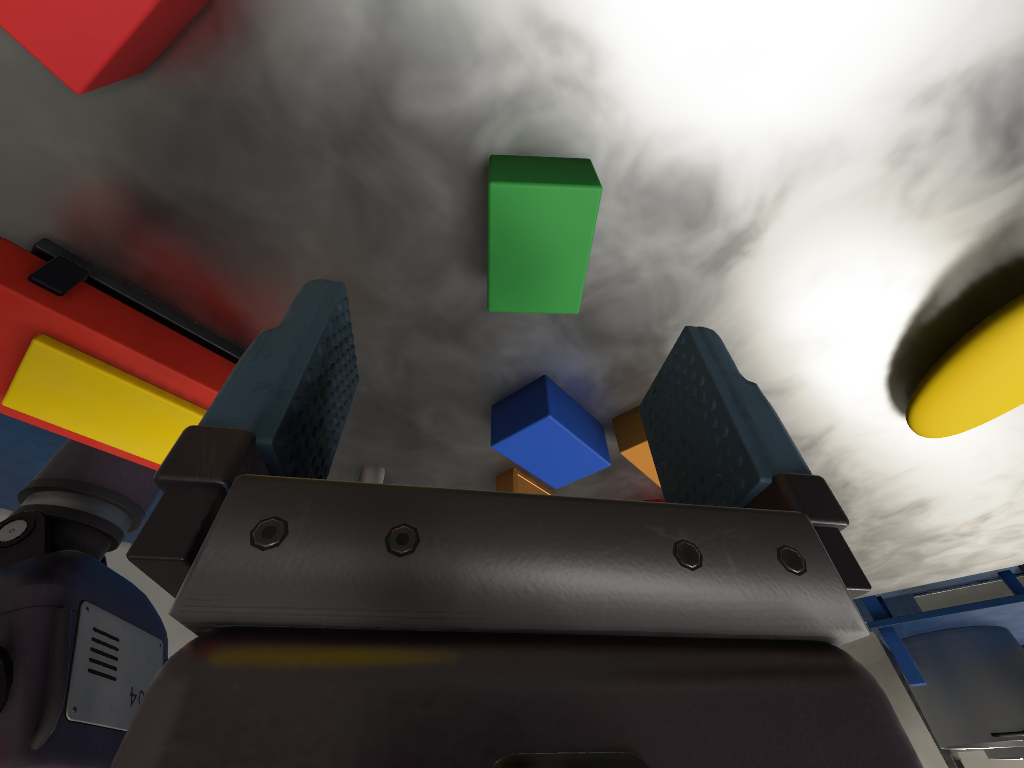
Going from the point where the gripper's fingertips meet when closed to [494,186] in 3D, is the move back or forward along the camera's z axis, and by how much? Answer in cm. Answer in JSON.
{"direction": "forward", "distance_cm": 6.9}

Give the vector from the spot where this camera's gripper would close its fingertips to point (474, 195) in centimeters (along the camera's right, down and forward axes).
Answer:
(-2.2, -9.8, 11.1)

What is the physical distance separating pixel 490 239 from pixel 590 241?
0.052 m

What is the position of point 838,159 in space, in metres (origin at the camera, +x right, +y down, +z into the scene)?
(0.178, -0.123, 0.232)

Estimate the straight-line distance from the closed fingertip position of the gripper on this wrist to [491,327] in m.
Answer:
0.183

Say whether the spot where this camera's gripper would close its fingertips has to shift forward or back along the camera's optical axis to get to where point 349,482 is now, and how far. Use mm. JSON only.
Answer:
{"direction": "back", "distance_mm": 66}

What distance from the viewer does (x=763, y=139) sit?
22.4cm

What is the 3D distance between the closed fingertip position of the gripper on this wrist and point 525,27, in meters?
0.161

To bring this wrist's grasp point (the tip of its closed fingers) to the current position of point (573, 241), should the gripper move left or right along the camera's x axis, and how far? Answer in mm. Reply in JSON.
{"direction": "right", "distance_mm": 32}

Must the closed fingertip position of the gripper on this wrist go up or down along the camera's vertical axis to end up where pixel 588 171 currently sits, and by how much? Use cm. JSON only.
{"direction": "up", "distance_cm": 9.8}

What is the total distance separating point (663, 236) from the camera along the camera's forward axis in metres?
0.262

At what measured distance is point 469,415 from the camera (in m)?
0.381

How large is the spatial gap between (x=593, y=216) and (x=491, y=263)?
0.057 m

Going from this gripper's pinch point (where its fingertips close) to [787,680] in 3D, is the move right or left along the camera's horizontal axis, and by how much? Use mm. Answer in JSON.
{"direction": "right", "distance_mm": 35}

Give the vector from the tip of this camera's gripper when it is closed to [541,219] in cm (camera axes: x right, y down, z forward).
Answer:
(1.4, -7.3, 8.1)

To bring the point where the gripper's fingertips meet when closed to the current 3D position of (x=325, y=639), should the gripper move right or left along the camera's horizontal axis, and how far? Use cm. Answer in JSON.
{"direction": "left", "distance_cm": 2.3}

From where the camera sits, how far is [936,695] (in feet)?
4.416

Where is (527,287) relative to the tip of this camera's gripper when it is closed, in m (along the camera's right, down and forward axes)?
(0.008, -0.045, 0.109)

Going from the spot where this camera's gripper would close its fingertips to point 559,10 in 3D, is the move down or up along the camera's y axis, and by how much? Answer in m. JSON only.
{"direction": "up", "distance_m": 0.154}

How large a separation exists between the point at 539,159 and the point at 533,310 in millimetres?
80
